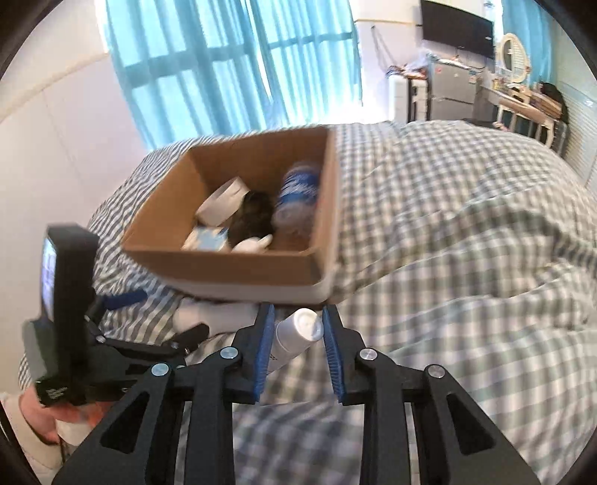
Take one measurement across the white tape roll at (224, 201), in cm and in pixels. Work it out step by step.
Physical size ≈ 8.1 cm
Edges: (201, 222), (245, 184)
Apparent size = sqrt((245 - 201)^2 + (222 - 184)^2) = 58 px
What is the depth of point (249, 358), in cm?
7.6
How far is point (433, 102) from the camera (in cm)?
125.4
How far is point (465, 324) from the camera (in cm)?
11.7
